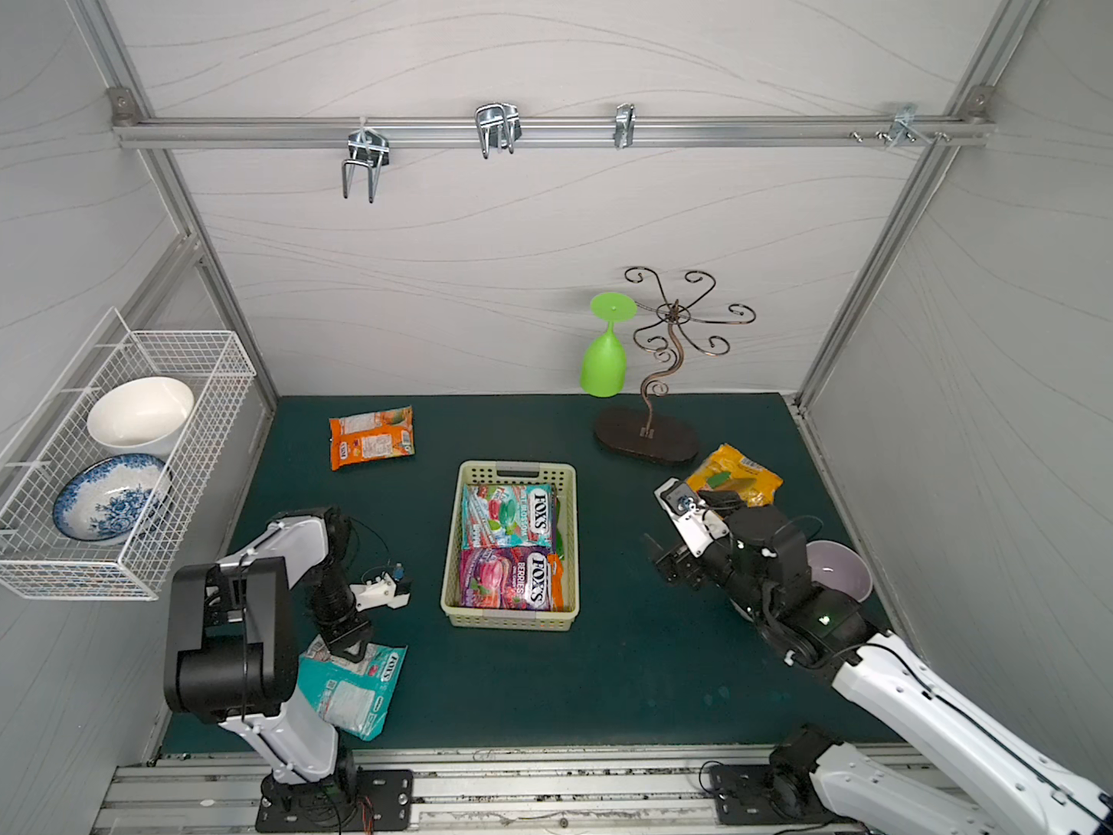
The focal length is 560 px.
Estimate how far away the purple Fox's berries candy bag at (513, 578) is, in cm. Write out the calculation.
Edge pixels: (513, 545), (513, 610)
Real size ≈ 10.8 cm
Apparent size = 610 - 545 = 65 px
Distance = focal length * real size / apparent size = 560 * 10.8 / 65 = 93.0 cm
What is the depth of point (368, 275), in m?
1.041
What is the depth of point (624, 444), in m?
1.142
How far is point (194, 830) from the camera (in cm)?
73.8
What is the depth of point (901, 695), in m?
0.486
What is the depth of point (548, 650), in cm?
88.4
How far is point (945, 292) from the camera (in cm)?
88.5
